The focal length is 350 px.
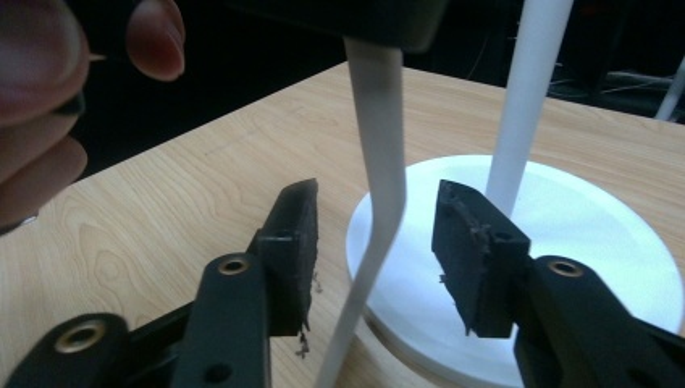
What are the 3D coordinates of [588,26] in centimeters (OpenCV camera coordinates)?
(103.5, -70.0, 146.1)

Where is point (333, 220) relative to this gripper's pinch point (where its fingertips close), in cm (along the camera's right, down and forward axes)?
(-1.6, 1.7, 19.0)

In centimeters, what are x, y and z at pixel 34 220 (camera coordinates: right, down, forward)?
(-31.5, 2.8, 35.7)

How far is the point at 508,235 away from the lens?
0.075 meters

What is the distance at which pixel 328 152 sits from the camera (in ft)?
1.280

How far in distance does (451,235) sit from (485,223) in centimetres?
1.3

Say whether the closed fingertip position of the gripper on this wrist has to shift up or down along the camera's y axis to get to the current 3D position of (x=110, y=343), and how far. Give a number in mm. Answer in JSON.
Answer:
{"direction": "down", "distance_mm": 17}

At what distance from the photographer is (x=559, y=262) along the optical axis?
69mm

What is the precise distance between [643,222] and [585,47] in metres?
1.639

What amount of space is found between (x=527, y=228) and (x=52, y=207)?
0.460 m

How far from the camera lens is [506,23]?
4.519 ft

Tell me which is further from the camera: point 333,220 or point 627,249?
point 333,220

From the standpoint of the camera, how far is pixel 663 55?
154.9 cm

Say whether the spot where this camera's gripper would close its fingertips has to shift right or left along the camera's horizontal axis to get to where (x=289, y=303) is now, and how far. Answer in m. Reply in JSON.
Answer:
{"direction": "left", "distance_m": 0.020}

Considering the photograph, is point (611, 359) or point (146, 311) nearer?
point (611, 359)

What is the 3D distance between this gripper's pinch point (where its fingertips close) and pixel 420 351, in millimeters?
119

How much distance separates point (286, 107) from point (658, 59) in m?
1.902

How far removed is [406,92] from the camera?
48.7 centimetres

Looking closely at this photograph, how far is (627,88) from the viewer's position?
1566 mm

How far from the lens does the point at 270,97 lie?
0.533 m

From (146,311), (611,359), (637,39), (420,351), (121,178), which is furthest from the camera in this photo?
(637,39)

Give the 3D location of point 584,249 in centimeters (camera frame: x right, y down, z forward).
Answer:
(16.2, 3.8, 23.3)

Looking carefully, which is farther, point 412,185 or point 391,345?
point 412,185

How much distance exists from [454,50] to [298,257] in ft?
5.413

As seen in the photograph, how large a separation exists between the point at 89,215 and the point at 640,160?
1.729ft

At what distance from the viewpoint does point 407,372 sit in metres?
0.196

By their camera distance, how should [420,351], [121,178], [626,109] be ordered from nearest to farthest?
[420,351], [121,178], [626,109]
